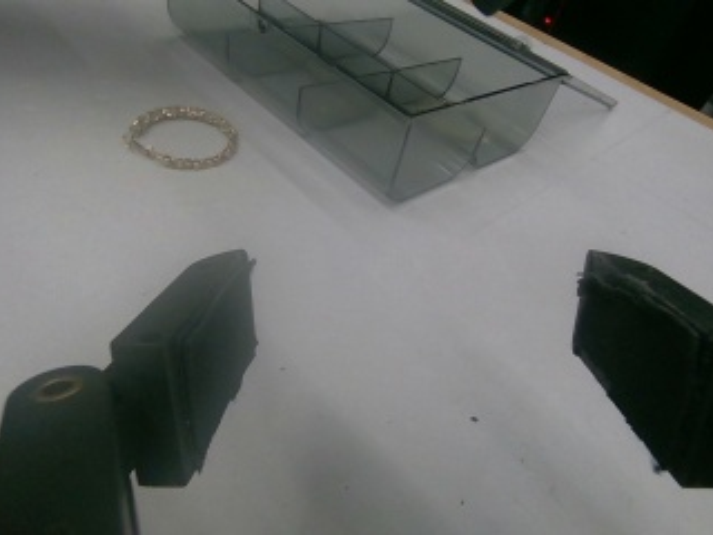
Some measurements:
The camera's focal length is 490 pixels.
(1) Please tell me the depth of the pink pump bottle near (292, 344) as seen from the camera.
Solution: Not found
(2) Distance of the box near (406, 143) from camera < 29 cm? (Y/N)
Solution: Y
